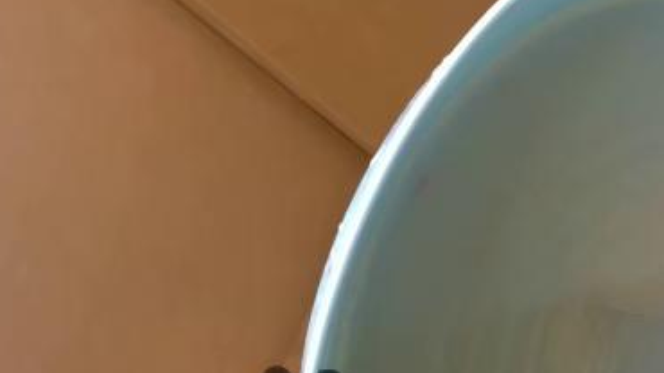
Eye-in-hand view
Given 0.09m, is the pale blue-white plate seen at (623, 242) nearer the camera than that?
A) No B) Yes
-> A
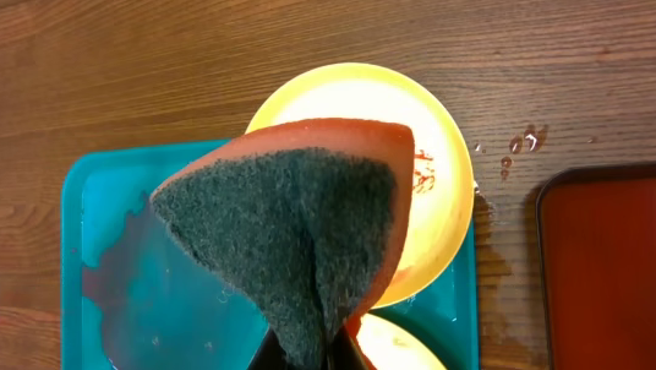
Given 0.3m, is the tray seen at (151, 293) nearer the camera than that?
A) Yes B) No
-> B
